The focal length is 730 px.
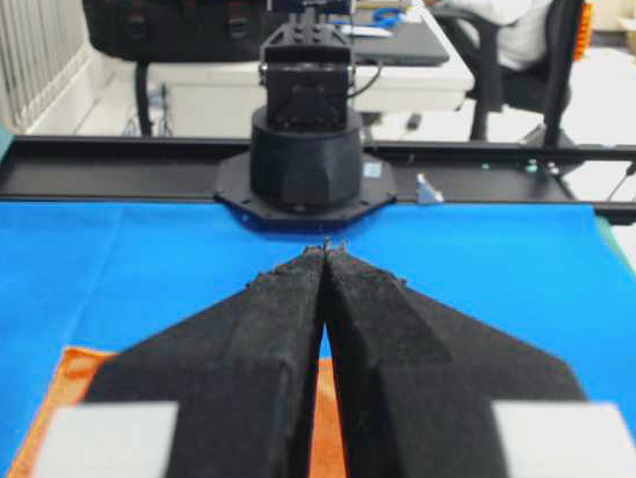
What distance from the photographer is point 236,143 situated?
908 millimetres

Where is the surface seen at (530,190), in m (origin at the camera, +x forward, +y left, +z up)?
(0.867, -0.249, 0.057)

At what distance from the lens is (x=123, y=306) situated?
64.9 cm

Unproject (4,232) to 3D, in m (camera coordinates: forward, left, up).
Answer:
(0.767, 0.334, 0.007)

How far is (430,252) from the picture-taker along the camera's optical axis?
744 millimetres

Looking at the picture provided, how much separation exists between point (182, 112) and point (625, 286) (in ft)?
2.96

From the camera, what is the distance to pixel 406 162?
3.041ft

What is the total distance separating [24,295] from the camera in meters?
0.66

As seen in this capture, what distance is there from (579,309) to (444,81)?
0.79 meters

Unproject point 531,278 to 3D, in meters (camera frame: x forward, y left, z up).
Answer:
(0.705, -0.204, -0.037)

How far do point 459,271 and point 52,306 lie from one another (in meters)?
0.38

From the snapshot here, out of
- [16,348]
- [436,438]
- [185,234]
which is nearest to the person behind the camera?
[436,438]

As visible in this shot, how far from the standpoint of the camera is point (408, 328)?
97mm

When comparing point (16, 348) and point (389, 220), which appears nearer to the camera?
point (16, 348)

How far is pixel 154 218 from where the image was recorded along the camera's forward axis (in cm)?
79.4

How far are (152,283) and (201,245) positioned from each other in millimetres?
80

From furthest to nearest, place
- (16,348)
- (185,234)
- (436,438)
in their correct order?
(185,234)
(16,348)
(436,438)

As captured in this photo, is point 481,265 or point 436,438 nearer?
point 436,438

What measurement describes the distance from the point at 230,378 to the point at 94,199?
785 mm

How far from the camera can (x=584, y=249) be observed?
75.1 centimetres

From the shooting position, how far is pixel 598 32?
4007mm

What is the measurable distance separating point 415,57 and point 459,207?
648 millimetres

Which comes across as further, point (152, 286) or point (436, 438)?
point (152, 286)
